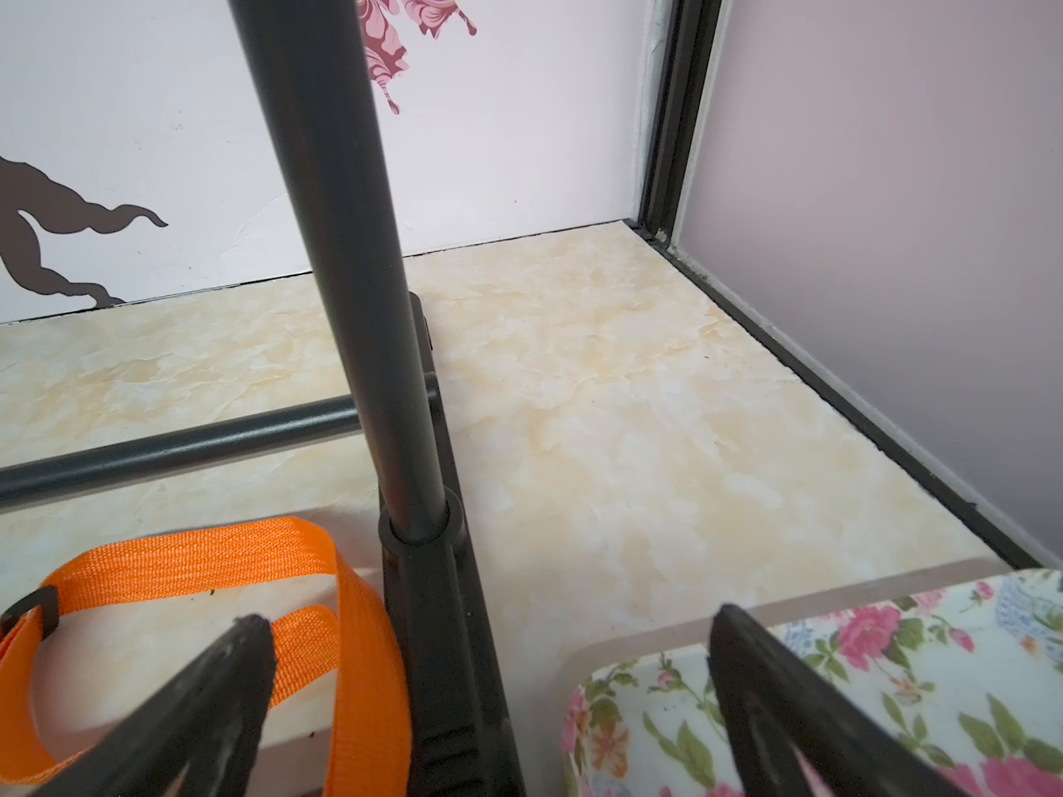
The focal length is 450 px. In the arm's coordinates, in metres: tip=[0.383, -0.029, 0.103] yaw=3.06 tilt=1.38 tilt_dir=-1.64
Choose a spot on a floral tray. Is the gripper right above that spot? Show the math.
Floral tray: at (996, 671)
Going straight down, the gripper lands at: (522, 739)
Offset right in the picture ≈ 0.173 m
Offset up in the picture ≈ 0.027 m
Picture right, in the arm's axes = (cos(yaw), sin(yaw)) = (cos(3.06), sin(3.06)) = (-0.997, 0.082)
Picture up, in the arm's axes = (-sin(yaw), cos(yaw)) = (-0.082, -0.997)
Move = offset right × picture right + offset up × picture up = 0.173 × (-0.997, 0.082) + 0.027 × (-0.082, -0.997) = (-0.175, -0.013) m
New position = tip + move = (0.383, -0.029) + (-0.175, -0.013) = (0.208, -0.042) m
Length of the move = √((-0.175)² + (-0.013)²) = 0.175 m
Lined up (within 0.02 m)? 0.175 ≥ 0.02, so no
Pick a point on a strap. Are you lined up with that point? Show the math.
Strap: at (186, 562)
Going straight down, the gripper lands at: (522, 739)
Offset right in the picture ≈ -0.148 m
Offset up in the picture ≈ 0.067 m
Picture right, in the arm's axes = (cos(yaw), sin(yaw)) = (cos(3.06), sin(3.06)) = (-0.997, 0.082)
Picture up, in the arm's axes = (-sin(yaw), cos(yaw)) = (-0.082, -0.997)
Move = offset right × picture right + offset up × picture up = -0.148 × (-0.997, 0.082) + 0.067 × (-0.082, -0.997) = (0.142, -0.079) m
New position = tip + move = (0.383, -0.029) + (0.142, -0.079) = (0.525, -0.108) m
Length of the move = √(0.142² + (-0.079)²) = 0.162 m
Lined up (within 0.02 m)? 0.162 ≥ 0.02, so no
